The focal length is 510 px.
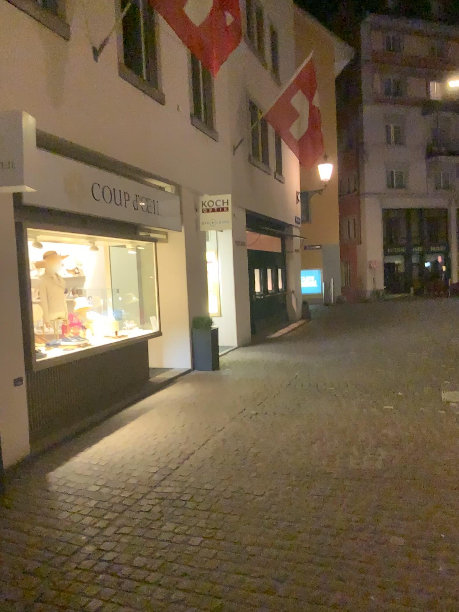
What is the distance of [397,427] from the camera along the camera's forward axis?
188 inches

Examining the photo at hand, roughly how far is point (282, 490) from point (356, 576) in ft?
3.65

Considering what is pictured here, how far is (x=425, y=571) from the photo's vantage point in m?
2.60

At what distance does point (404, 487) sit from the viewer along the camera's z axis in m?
3.57

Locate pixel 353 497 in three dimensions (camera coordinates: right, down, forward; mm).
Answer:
(862, 1361, 3490)

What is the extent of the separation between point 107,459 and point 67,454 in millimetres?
411

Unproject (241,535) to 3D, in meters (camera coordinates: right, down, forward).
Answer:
(0.08, 1.45, 3.12)

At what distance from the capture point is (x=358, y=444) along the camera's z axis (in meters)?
4.46

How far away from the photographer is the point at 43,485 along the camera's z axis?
404 cm

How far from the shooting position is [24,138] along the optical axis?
157 inches

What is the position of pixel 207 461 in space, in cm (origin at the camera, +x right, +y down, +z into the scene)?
(-18, 140, 438)

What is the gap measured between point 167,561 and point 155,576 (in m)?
0.13

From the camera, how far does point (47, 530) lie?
11.1 feet

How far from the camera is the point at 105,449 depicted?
4758 mm

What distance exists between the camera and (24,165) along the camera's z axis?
158 inches
